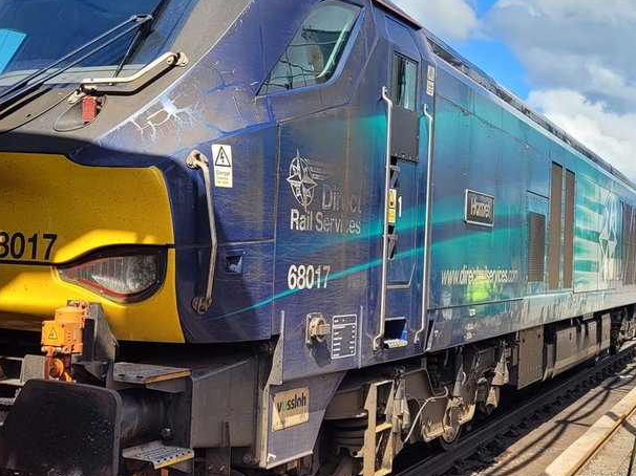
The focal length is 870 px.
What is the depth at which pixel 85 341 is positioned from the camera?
352 cm

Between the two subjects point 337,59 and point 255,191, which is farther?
point 337,59

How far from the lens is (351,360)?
5.00 metres

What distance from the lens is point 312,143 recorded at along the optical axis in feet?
15.0

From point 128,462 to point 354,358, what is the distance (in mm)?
1768

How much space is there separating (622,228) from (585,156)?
4.14 metres

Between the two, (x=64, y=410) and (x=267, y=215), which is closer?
(x=64, y=410)

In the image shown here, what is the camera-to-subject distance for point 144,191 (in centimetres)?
368

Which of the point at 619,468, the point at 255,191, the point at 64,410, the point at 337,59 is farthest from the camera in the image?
the point at 619,468

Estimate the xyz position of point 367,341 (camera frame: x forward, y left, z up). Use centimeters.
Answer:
(519, -30, -61)

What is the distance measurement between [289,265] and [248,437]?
2.83 feet

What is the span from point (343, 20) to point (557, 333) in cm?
689

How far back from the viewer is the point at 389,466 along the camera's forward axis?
5940 mm

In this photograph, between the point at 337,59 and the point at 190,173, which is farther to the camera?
the point at 337,59

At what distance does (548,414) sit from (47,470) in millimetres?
9419

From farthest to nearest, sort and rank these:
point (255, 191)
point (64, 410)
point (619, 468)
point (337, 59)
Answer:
1. point (619, 468)
2. point (337, 59)
3. point (255, 191)
4. point (64, 410)

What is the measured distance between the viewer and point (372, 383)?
220 inches

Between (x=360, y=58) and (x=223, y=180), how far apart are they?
1.62m

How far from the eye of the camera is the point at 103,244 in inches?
148

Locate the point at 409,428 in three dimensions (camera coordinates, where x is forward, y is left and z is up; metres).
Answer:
(6.51, -0.68, -1.41)

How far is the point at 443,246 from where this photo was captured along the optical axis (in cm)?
639

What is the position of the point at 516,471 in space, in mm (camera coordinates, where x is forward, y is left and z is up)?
(8687, -1965, -2304)

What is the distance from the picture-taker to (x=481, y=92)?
7564 mm
